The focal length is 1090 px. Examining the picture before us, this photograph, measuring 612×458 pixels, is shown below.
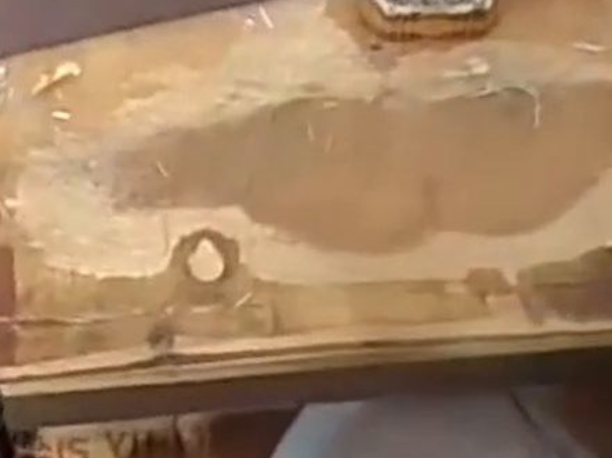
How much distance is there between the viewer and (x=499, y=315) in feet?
1.32

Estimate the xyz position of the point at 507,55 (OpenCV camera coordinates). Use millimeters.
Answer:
(85, -73, 459)

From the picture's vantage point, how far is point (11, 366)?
15.54 inches

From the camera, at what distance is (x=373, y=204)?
43.0cm

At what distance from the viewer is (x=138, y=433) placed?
1114 mm

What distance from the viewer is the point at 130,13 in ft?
1.57

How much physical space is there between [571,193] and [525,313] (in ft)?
0.19

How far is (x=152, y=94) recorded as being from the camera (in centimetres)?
45.5

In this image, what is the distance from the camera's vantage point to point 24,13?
1.553ft

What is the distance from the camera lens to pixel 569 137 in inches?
17.36

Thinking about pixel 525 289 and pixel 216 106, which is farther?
pixel 216 106

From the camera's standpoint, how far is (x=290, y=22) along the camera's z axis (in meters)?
0.47

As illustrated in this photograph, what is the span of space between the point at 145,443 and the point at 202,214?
72.6 cm

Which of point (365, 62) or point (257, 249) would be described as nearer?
point (257, 249)

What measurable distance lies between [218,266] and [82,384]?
6.7 cm

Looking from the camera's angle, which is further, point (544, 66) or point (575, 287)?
point (544, 66)

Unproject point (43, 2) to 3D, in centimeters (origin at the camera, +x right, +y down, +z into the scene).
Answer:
(-11.6, -10.0, 47.5)

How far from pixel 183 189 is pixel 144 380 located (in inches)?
3.17

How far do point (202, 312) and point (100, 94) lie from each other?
0.370ft

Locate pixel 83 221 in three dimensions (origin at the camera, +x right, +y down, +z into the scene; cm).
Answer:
(-8.7, -0.3, 42.5)

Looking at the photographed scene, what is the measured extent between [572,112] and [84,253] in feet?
0.67
